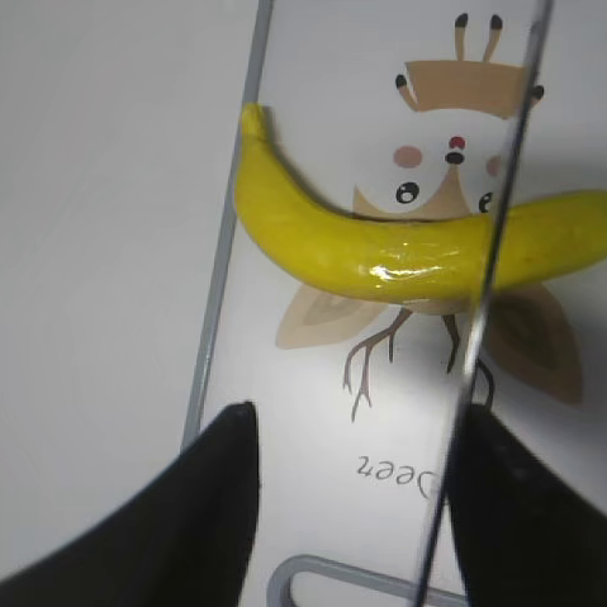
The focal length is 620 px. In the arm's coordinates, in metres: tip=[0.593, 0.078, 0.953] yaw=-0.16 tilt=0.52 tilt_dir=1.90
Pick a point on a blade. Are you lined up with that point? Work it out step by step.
Blade: at (539, 28)
Spot straight below the gripper: (442, 390)
Offset right in the image ≈ 0.043 m
Offset up in the image ≈ 0.163 m
Image right, in the arm's axes = (cos(yaw), sin(yaw)) = (cos(-0.16), sin(-0.16)) = (0.987, -0.159)
Image up, in the arm's axes = (-sin(yaw), cos(yaw)) = (0.159, 0.987)
Move = offset right × image right + offset up × image up = 0.043 × (0.987, -0.159) + 0.163 × (0.159, 0.987) = (0.068, 0.154) m
New position = tip + move = (0.593, 0.078) + (0.068, 0.154) = (0.661, 0.232) m
Distance to move = √(0.068² + 0.154²) = 0.168 m
Lined up (within 0.02 m)? 0.168 ≥ 0.02, so no
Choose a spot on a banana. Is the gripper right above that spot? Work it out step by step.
Banana: at (379, 260)
Spot straight below the gripper: (442, 390)
Offset right in the image ≈ -0.022 m
Offset up in the image ≈ 0.055 m
Image right, in the arm's axes = (cos(yaw), sin(yaw)) = (cos(-0.16), sin(-0.16)) = (0.987, -0.159)
Image up, in the arm's axes = (-sin(yaw), cos(yaw)) = (0.159, 0.987)
Move = offset right × image right + offset up × image up = -0.022 × (0.987, -0.159) + 0.055 × (0.159, 0.987) = (-0.013, 0.058) m
New position = tip + move = (0.593, 0.078) + (-0.013, 0.058) = (0.580, 0.136) m
Distance to move = √((-0.013)² + 0.058²) = 0.059 m
Lined up (within 0.02 m)? 0.059 ≥ 0.02, so no
